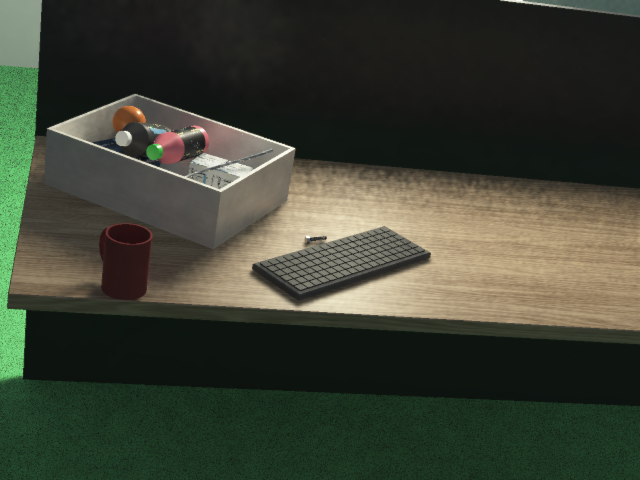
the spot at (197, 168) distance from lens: 2.2 m
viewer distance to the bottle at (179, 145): 2.2 m
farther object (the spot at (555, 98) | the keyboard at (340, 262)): the spot at (555, 98)
